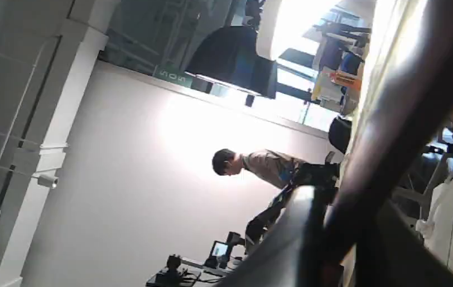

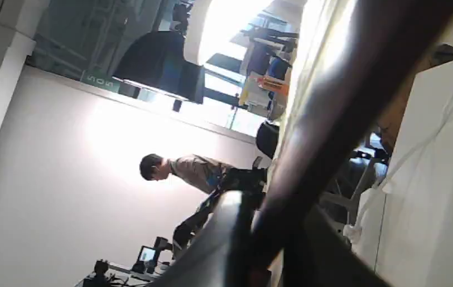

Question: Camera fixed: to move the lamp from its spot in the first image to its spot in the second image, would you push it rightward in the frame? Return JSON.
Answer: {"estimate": "no"}

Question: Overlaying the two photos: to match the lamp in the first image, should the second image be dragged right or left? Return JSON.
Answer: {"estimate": "right"}

